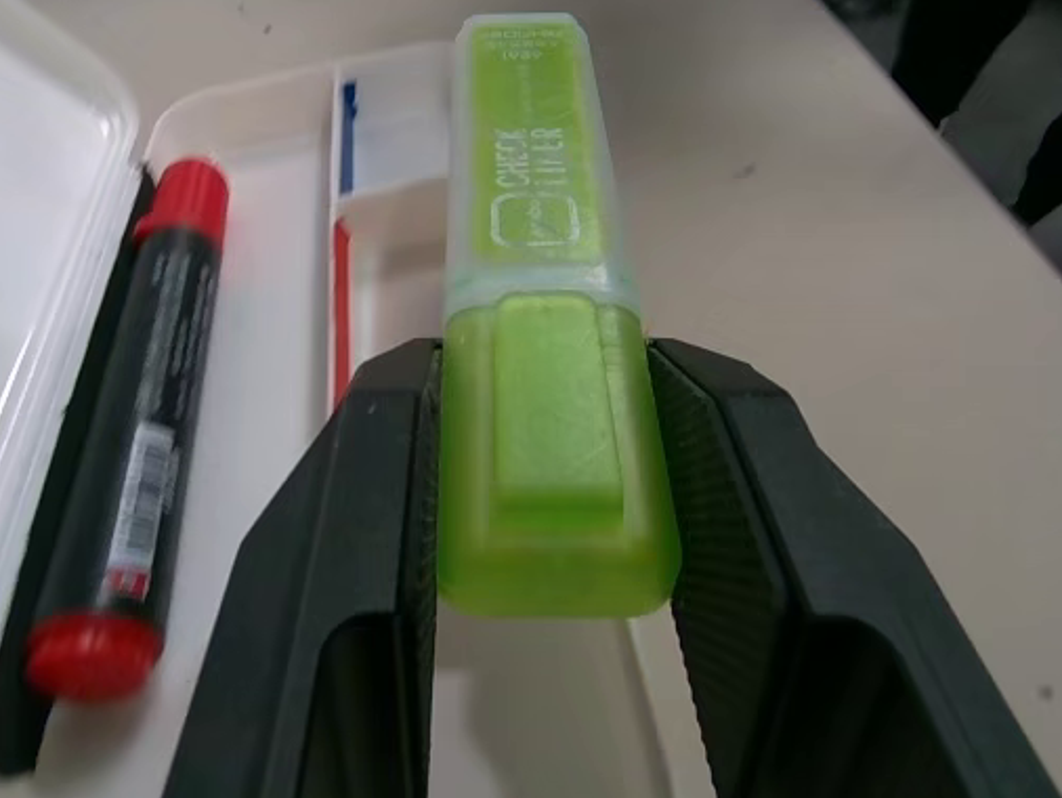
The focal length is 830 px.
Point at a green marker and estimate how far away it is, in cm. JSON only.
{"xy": [557, 523], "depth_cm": 8.3}
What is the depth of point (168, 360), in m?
0.145
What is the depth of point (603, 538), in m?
0.082
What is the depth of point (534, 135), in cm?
13.1
